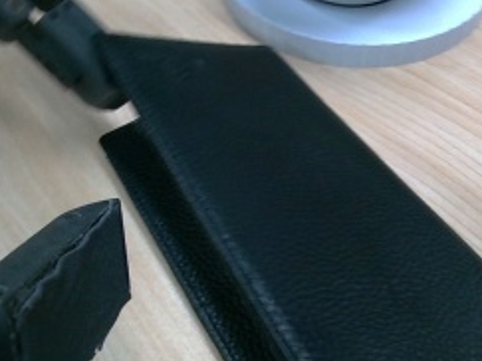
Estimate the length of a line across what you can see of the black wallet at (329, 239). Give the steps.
Actual span: about 9.8 cm
Edges: (219, 350), (395, 175)
Span in the image = sqrt((395 - 219)^2 + (350 - 175)^2) = 248 px
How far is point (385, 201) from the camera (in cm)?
17.3
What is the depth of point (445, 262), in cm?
15.8
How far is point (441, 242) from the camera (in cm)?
16.4
